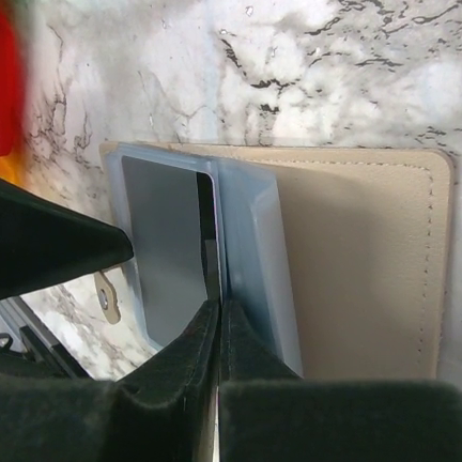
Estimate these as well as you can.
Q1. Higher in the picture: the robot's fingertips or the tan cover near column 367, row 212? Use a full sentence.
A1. In the picture, the tan cover near column 367, row 212 appears higher than the robot's fingertips.

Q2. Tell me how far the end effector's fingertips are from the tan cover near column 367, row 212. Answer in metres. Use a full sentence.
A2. Right now, the tan cover near column 367, row 212 is 0.067 metres from the gripper tips.

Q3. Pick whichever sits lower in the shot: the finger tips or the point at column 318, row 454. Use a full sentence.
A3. In the shot, the point at column 318, row 454 appears lower than the finger tips.

